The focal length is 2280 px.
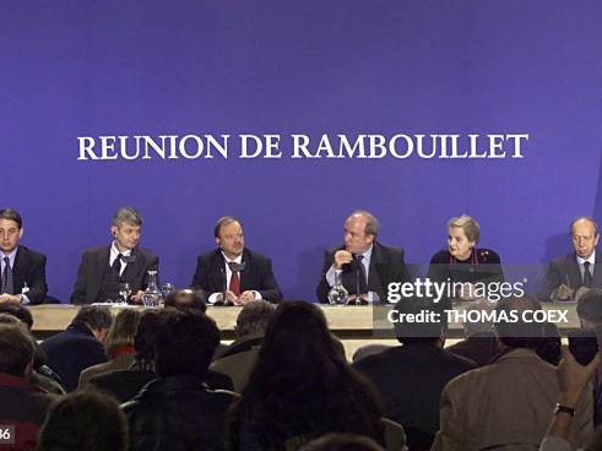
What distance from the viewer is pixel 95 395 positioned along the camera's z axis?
5165 millimetres

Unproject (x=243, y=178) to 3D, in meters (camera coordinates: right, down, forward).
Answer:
(-0.45, -0.37, 17.82)

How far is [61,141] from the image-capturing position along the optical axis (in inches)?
704

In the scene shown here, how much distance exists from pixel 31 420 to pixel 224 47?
11.2 metres

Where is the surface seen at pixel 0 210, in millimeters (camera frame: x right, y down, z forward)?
(-2277, -116, 17287)

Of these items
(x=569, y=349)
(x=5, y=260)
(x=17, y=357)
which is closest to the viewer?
(x=569, y=349)

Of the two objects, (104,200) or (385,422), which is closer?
(385,422)

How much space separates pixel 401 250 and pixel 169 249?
2457 mm

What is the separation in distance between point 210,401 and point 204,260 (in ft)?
30.9

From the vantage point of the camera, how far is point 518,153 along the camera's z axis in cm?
1755

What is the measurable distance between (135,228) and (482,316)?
12.9 ft

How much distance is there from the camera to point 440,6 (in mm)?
17686

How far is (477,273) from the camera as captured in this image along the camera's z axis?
50.6 feet

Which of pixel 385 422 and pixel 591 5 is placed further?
pixel 591 5

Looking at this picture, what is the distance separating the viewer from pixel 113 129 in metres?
17.8

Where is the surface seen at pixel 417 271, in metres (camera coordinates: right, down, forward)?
(0.87, 0.34, 17.06)

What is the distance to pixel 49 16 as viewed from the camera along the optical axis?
18.0 meters

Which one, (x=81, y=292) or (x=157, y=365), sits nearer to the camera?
(x=157, y=365)

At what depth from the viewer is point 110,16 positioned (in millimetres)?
17933

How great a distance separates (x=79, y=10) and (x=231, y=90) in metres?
1.36

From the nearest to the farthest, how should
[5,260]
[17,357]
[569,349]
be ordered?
[569,349] → [17,357] → [5,260]

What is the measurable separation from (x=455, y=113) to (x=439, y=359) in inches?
377

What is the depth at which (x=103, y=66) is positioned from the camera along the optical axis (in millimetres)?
17920
